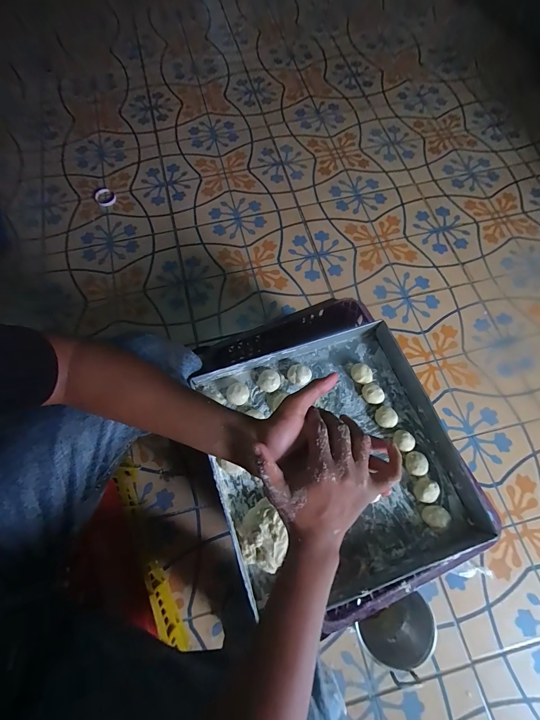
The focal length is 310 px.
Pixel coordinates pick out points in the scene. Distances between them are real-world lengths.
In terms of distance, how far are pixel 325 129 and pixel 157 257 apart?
0.912 meters

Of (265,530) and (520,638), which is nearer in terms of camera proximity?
(265,530)

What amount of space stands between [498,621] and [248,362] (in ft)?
2.965

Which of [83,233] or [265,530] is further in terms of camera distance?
[83,233]

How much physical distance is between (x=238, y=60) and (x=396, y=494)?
1.978 m

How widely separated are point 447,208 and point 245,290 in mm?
868

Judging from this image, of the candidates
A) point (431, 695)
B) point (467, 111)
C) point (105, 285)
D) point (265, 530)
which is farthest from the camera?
point (467, 111)

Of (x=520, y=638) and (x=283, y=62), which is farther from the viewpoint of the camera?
(x=283, y=62)

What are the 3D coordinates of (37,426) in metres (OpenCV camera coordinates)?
(-0.312, 0.090, 0.393)

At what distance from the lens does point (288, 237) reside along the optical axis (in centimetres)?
117.0

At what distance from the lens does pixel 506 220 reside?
4.080ft

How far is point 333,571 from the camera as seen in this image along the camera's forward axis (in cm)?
30.6

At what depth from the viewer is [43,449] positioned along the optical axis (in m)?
0.390

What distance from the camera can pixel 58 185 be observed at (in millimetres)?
1317

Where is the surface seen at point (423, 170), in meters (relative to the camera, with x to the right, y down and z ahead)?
(0.627, -0.775, 1.331)

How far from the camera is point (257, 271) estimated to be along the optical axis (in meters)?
1.119

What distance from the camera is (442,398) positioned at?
96.8 cm

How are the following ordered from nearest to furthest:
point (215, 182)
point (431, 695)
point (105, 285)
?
1. point (431, 695)
2. point (105, 285)
3. point (215, 182)

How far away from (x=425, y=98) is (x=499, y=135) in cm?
35.1

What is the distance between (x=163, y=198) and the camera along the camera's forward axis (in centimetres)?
121.4

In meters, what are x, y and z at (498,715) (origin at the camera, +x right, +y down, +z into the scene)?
(0.524, 0.823, 0.692)

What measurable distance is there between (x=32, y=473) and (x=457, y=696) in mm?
1038

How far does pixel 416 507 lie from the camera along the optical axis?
597mm
